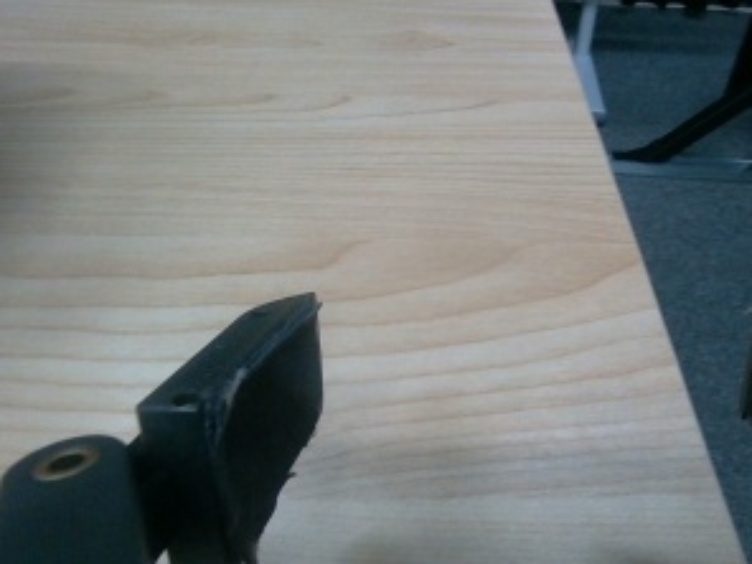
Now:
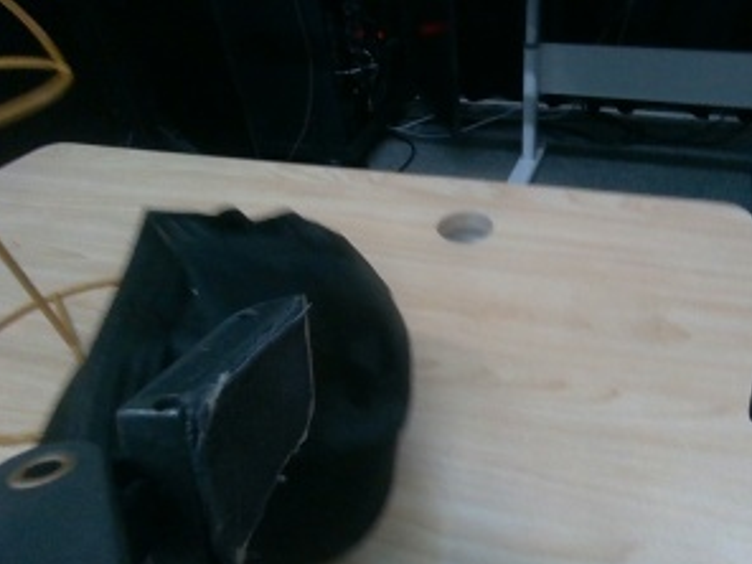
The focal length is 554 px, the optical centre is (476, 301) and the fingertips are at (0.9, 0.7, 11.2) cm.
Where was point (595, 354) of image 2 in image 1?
[323, 66]
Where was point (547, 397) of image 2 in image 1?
[245, 110]
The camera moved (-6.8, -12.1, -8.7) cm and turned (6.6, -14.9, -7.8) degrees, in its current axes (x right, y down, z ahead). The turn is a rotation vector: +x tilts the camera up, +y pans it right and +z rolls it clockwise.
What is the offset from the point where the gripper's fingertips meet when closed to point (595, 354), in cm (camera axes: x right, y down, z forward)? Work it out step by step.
Same point in image 1: (323, 66)
Lens distortion: small
Without the rotation = (323, 66) rotated by (-6.6, 14.9, 7.8) degrees = (500, 136)
Shift in y = 136 - 354 = -218 px
Pixels from centre = 136 - 301 = -165 px
Depth = (focal length × move down - pixels from centre × move ahead) / shift = (554 × (-12.1) - (-165) × (-8.7)) / (-218) = (-6703.4 - 1435.5) / (-218) = -8138.9 / (-218) = 37.3 cm
Right of the camera = (x - centre x) × depth / focal length = (595 - 476) × 37.3 / 554 = 8.0 cm
Down from the camera = (y - centre y) × depth / focal length = (354 - 301) × 37.3 / 554 = 3.6 cm
Offset = (right, down, depth) - fingertips = (8.0, 3.6, 37.3) - (0.9, 0.7, 11.2) = (7.1, 2.9, 26.1) cm
Between the fingers? no
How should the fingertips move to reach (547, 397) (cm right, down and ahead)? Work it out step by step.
Same point in image 1: (245, 110)
Lens distortion: small
Without the rotation = (245, 110) rotated by (-6.6, 14.9, 7.8) degrees = (426, 171)
Shift in y = 171 - 397 = -226 px
Pixels from centre = 171 - 301 = -130 px
Depth = (focal length × move down - pixels from centre × move ahead) / shift = (554 × (-12.1) - (-130) × (-8.7)) / (-226) = (-6703.4 - 1131) / (-226) = -7834.4 / (-226) = 34.7 cm
Right of the camera = (x - centre x) × depth / focal length = (547 - 476) × 34.7 / 554 = 4.4 cm
Down from the camera = (y - centre y) × depth / focal length = (397 - 301) × 34.7 / 554 = 6.0 cm
Offset = (right, down, depth) - fingertips = (4.4, 6.0, 34.7) - (0.9, 0.7, 11.2) = (3.5, 5.3, 23.5) cm
Between the fingers? no
